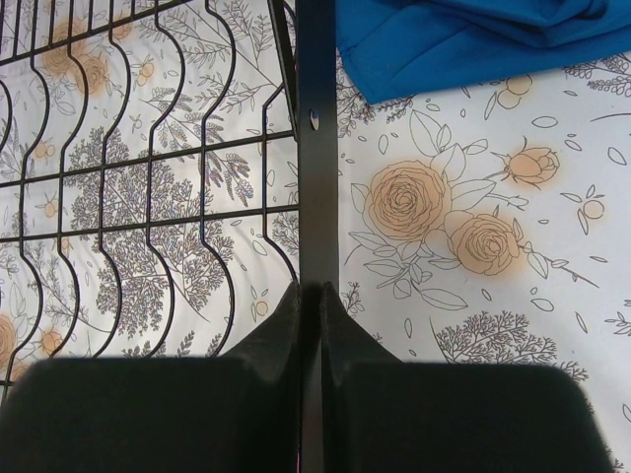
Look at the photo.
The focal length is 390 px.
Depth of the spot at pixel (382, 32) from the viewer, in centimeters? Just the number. 18.3
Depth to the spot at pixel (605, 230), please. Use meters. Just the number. 0.156
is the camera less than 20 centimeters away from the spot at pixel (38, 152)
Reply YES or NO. NO.
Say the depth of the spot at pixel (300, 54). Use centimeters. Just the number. 13.7
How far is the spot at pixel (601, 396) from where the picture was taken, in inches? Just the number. 5.9
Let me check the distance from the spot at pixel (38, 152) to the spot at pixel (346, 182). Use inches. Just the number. 9.4
